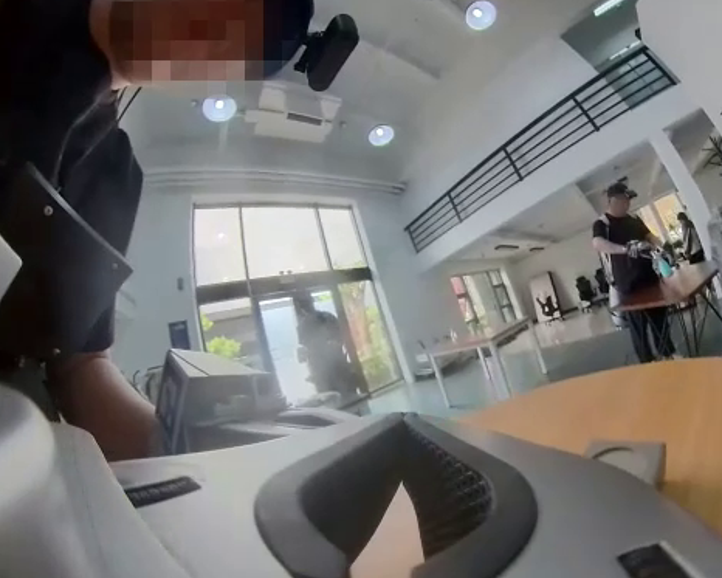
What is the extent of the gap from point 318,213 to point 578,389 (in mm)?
6530

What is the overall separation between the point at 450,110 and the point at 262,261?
5925 mm

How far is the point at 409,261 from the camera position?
6.683 metres

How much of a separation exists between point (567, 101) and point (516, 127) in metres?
1.191

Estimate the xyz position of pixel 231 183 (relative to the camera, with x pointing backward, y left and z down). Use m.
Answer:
(-5.083, 3.096, -2.428)

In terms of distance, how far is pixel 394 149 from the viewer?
6560 millimetres

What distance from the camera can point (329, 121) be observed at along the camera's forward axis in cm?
472.6

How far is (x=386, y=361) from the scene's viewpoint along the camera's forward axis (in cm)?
579.0

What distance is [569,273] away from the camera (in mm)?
6527

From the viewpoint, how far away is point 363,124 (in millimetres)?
5637

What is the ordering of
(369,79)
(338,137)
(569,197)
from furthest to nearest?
(338,137)
(369,79)
(569,197)

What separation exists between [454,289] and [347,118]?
5991 mm

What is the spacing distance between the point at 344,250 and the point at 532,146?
506.5 cm

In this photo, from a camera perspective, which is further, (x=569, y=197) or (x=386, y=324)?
(x=386, y=324)

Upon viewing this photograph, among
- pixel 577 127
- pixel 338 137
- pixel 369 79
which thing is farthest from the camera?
pixel 338 137

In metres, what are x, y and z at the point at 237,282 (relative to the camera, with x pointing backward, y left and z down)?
(-4.859, 2.623, -0.134)

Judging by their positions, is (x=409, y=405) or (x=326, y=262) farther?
(x=326, y=262)

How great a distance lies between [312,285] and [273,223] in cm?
181.5

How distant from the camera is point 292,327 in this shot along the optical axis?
5.112 m

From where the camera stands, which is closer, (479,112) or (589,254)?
(479,112)

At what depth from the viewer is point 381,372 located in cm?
563.6

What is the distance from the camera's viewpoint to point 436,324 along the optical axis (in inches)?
250.15

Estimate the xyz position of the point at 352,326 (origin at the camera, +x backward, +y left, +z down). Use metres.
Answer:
(-5.736, 0.219, 0.909)
